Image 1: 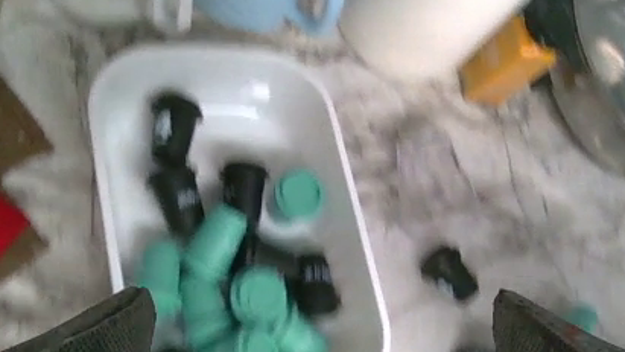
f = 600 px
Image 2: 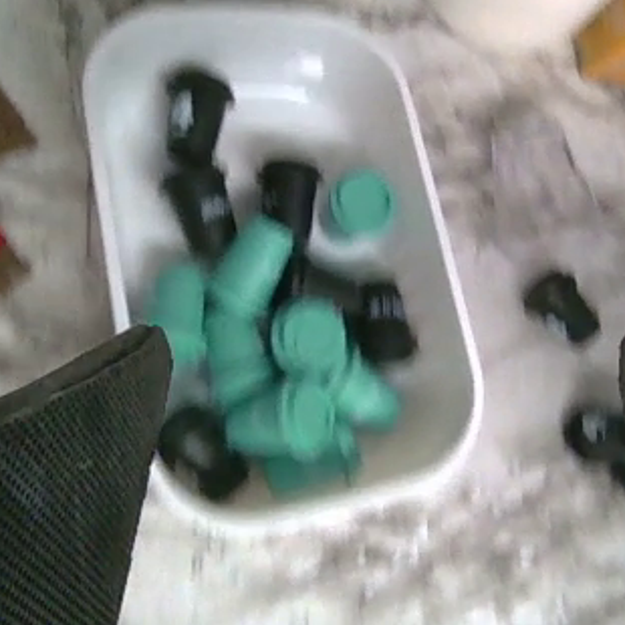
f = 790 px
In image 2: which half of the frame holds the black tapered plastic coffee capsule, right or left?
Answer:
Left.
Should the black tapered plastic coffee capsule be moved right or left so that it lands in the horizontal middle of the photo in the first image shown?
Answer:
Right.
